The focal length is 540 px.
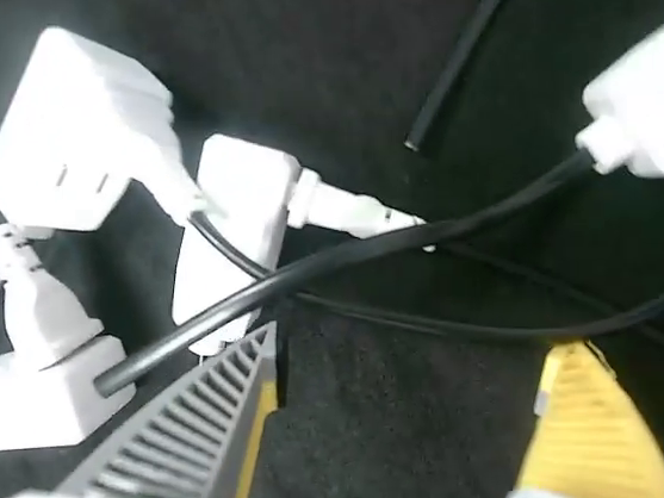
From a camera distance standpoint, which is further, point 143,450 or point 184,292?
point 184,292

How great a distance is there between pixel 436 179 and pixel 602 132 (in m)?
0.04

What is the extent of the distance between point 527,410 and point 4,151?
15.4 cm

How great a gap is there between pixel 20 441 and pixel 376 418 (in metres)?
0.10

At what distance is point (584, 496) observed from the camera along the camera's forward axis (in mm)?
84

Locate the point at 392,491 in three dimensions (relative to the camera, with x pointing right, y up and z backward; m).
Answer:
(0.018, -0.070, -0.157)

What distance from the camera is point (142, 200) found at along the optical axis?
0.524ft

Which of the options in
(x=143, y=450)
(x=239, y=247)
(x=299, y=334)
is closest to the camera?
(x=143, y=450)

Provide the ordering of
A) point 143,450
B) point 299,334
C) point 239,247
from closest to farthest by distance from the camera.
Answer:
point 143,450 < point 239,247 < point 299,334

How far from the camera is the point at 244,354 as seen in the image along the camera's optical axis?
11.0 centimetres

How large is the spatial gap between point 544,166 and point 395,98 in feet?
0.14

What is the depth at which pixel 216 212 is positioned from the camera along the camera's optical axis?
127mm

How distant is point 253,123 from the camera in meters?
0.15

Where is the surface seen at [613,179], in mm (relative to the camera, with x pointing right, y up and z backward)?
(73, 18, -145)

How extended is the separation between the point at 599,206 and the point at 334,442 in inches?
3.84

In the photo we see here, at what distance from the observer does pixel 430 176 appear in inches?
5.91

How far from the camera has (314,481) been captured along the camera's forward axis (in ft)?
0.53

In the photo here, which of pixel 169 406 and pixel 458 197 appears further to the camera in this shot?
pixel 458 197

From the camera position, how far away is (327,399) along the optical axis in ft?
0.52

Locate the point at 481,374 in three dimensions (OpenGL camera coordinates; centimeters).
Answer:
(4.1, -3.5, -15.2)

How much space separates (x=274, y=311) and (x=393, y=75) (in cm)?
7.4

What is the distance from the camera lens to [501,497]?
154mm
